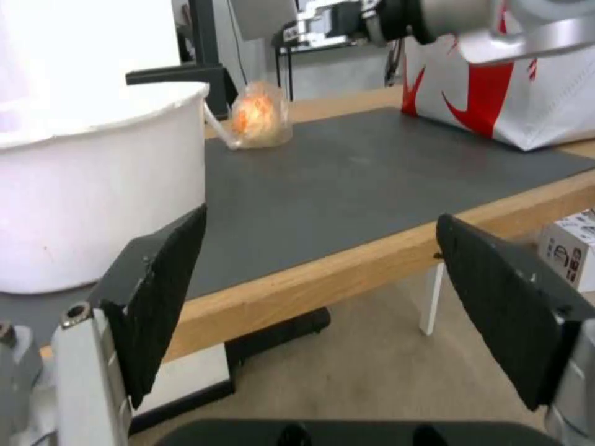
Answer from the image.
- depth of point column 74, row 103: 34.3 cm
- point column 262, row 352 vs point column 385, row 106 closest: point column 385, row 106
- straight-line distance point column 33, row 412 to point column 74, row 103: 36.4 cm
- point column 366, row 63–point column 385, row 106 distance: 297.7 cm
